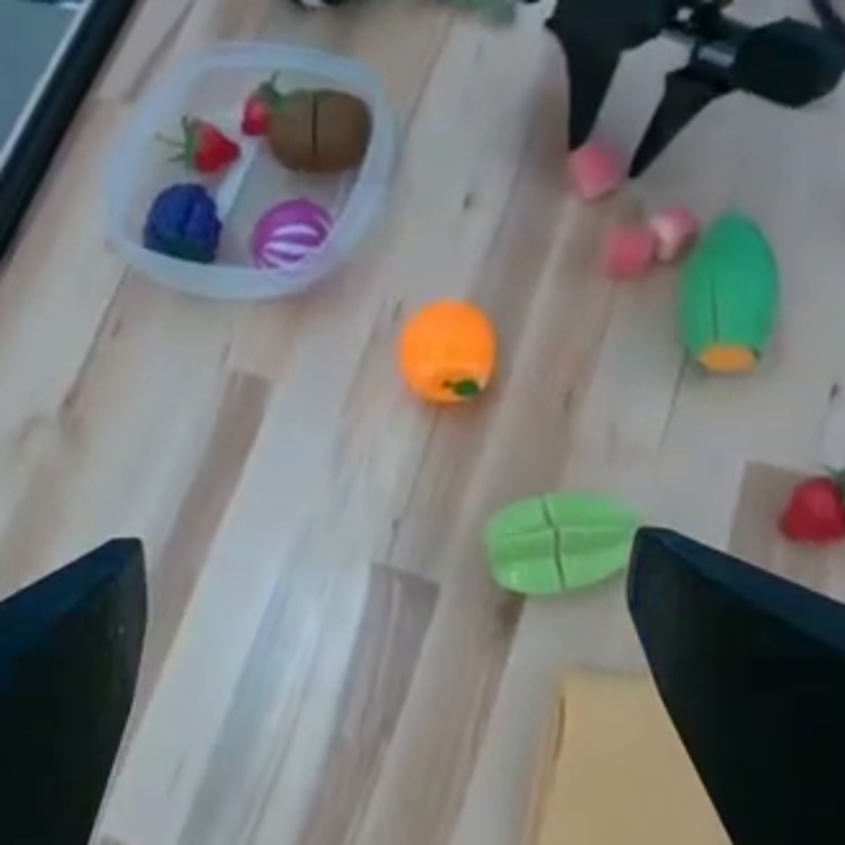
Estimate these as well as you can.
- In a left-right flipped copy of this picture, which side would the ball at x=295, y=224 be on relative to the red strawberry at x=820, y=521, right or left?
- Right.
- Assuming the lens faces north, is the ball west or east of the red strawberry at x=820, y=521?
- West.
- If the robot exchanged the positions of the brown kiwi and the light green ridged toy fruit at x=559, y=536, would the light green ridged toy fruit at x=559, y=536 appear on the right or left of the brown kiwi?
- Left.
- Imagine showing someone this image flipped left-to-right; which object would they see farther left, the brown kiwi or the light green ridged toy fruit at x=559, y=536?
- The light green ridged toy fruit.
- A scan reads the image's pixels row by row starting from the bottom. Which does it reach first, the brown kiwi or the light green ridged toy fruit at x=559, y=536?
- The light green ridged toy fruit.
